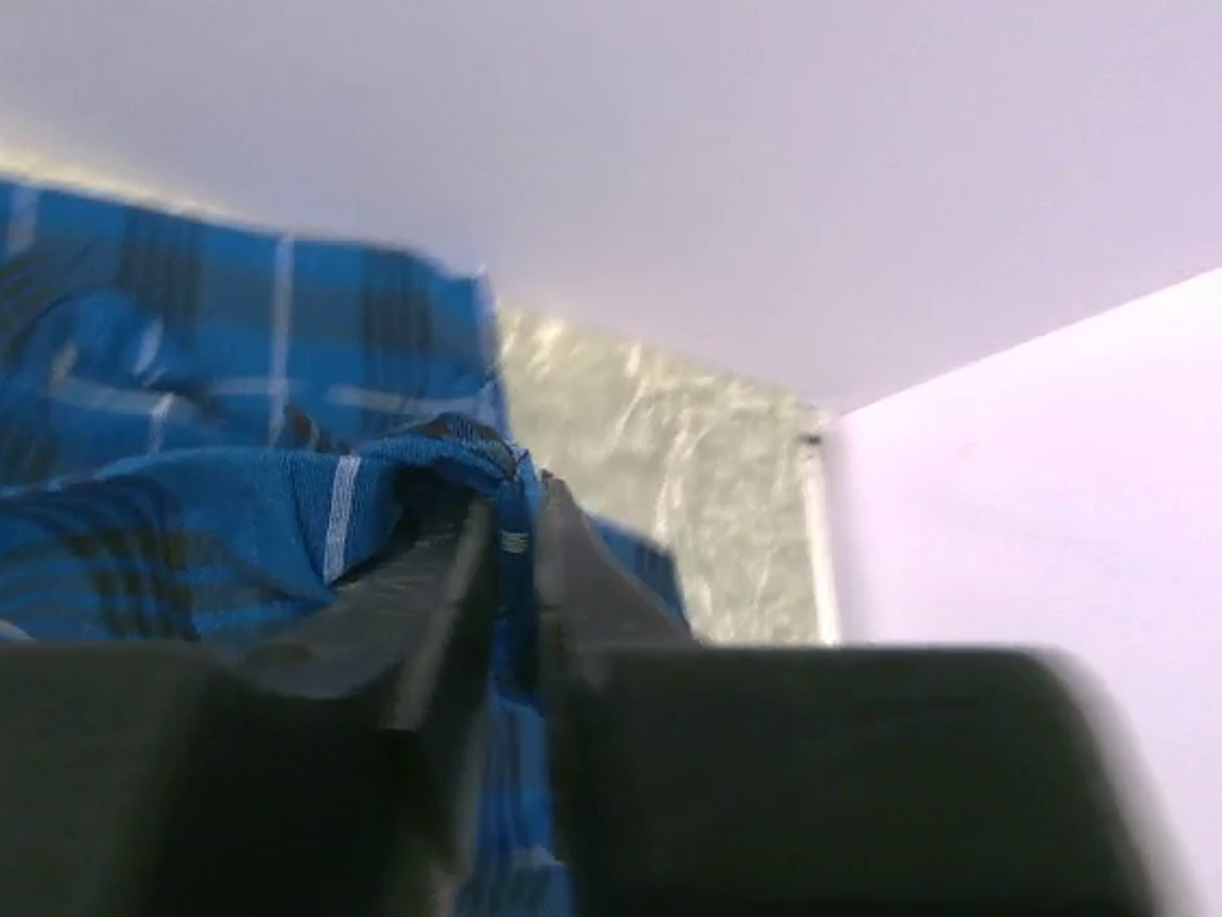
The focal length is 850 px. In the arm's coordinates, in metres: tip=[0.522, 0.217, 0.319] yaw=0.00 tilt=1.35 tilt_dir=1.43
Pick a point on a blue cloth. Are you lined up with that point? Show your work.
Blue cloth: pixel (115, 441)
Where the gripper would land, going straight down: (189, 672)
Error right in the picture ≈ -0.051 m
Error up in the picture ≈ 0.094 m
Picture right, in the arm's axes = (cos(yaw), sin(yaw)) = (cos(0.00), sin(0.00)) = (1.000, 0.000)
Picture up, in the arm's axes = (-sin(yaw), cos(yaw)) = (0.000, 1.000)
Move = error right × picture right + error up × picture up = -0.051 × (1.000, 0.000) + 0.094 × (0.000, 1.000) = (-0.051, 0.094) m
Target = tip + move = (0.522, 0.217) + (-0.051, 0.094) = (0.471, 0.311) m
Distance to move = √((-0.051)² + 0.094²) = 0.107 m
Lined up (within 0.02 m)? 0.107 ≥ 0.02, so no
